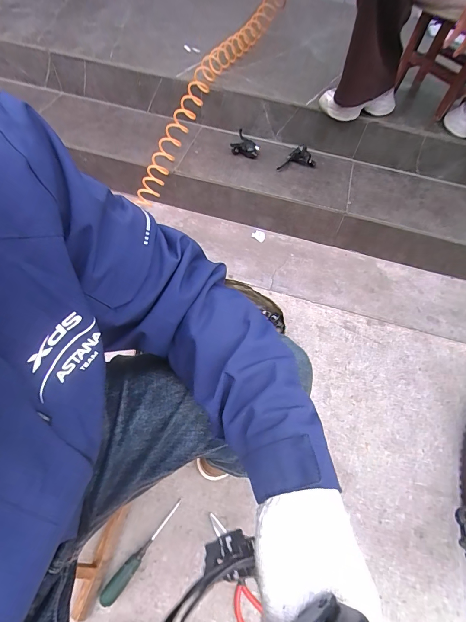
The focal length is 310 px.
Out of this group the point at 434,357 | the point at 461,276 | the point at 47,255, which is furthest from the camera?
the point at 461,276

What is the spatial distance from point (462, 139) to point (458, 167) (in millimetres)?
93

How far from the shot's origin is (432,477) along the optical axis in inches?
30.22

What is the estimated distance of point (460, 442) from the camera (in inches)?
31.35

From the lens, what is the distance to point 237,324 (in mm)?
316

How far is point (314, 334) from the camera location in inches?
37.20

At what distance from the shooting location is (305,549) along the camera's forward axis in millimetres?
217

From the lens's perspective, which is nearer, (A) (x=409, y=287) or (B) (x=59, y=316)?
(B) (x=59, y=316)

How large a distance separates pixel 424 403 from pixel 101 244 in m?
0.918

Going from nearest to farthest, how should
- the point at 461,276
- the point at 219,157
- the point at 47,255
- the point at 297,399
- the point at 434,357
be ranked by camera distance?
the point at 47,255 < the point at 297,399 < the point at 434,357 < the point at 461,276 < the point at 219,157

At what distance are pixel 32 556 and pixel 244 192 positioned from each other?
3.446 feet

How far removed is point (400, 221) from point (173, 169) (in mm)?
766

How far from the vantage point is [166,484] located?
0.748 metres

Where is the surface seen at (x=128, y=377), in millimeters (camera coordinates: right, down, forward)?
(-133, 85, 402)

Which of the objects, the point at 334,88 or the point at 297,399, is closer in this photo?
the point at 297,399

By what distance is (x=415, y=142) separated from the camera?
92.2 centimetres

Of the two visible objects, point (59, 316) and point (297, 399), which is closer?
point (59, 316)

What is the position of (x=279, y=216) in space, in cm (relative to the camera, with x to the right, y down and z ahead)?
(16.2, -33.0, 109.5)

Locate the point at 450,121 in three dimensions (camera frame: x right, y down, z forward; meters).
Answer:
(0.601, -0.523, 0.868)

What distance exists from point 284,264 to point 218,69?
767mm

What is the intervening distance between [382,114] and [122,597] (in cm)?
137.7

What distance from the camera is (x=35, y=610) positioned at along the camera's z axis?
0.334 m

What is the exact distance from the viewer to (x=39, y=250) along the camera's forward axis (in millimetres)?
214
